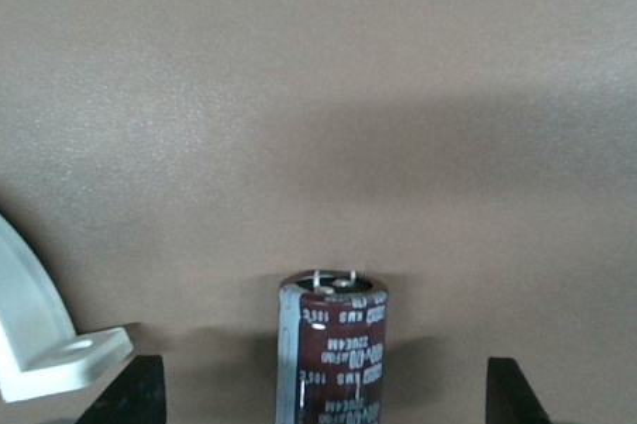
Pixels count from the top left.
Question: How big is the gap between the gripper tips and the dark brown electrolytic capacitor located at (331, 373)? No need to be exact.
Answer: 29 millimeters

